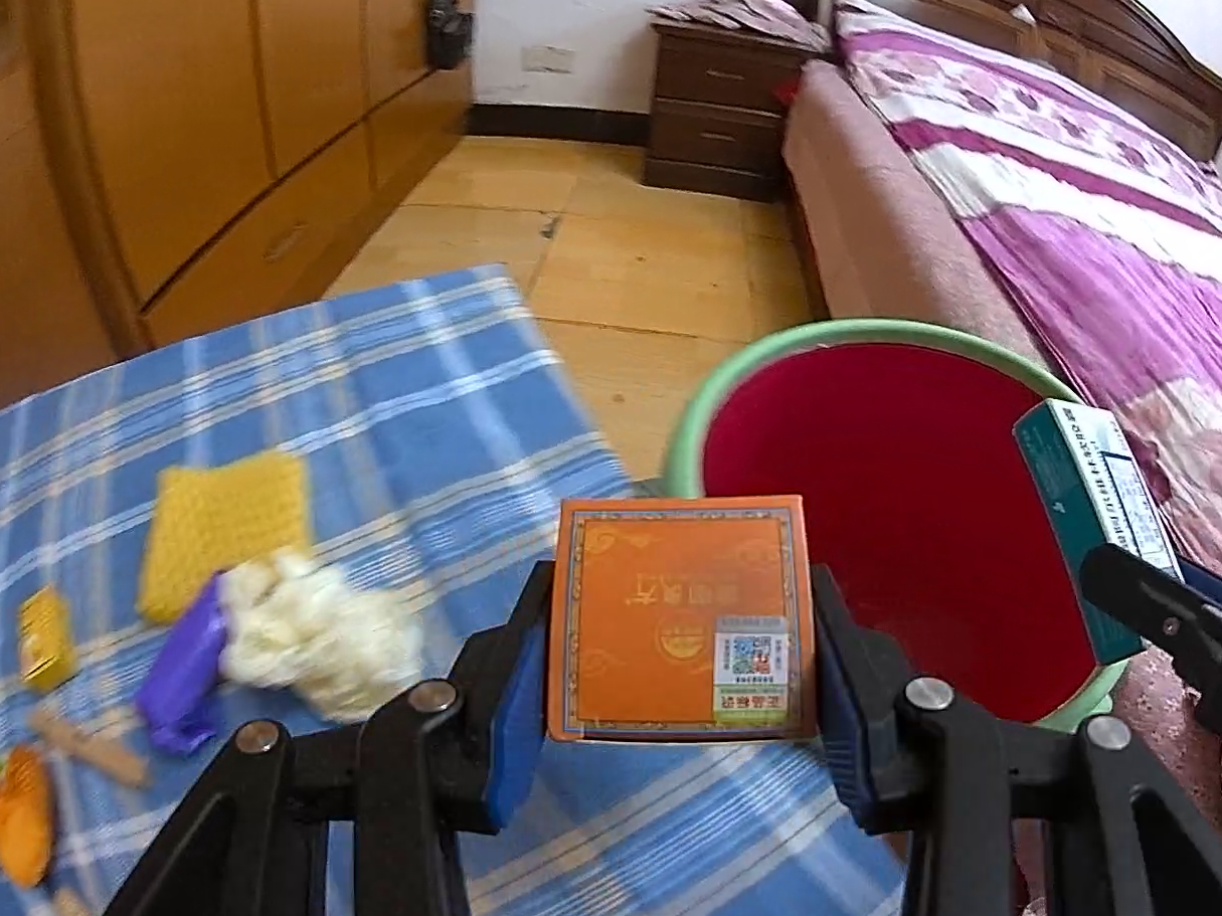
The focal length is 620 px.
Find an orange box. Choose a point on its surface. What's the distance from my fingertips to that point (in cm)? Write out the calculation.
Where the fingertips would meet: at (688, 581), depth: about 13.1 cm
Orange box: at (683, 623), depth: about 9.7 cm
Forward = object depth - fingertip depth = 9.7 - 13.1 = -3.4 cm
Right of the fingertips: about -0.1 cm
Down from the fingertips: about -0.2 cm
Distance = sqrt(forward^2 + right^2 + down^2) = sqrt((-3.4)^2 + (-0.1)^2 + (-0.2)^2) = 3.4 cm
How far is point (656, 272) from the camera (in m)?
1.446
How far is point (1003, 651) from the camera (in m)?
0.336
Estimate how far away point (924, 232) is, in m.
0.811
